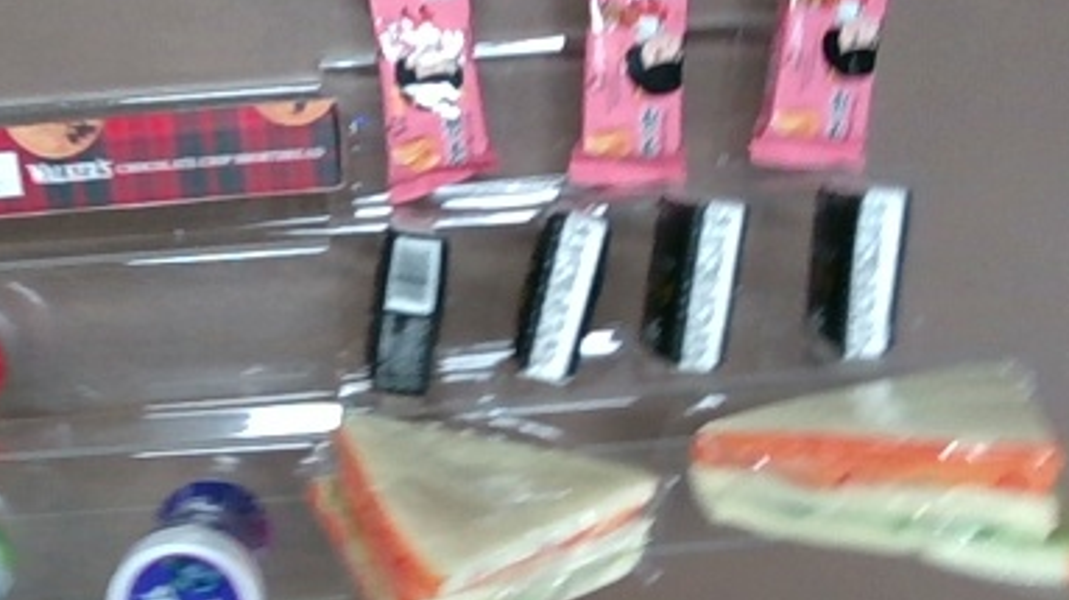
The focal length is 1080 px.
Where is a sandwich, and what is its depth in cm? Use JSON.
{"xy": [464, 531], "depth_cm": 38.9}
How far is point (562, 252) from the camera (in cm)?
45.9
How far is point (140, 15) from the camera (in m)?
0.578
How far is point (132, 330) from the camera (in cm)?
60.2
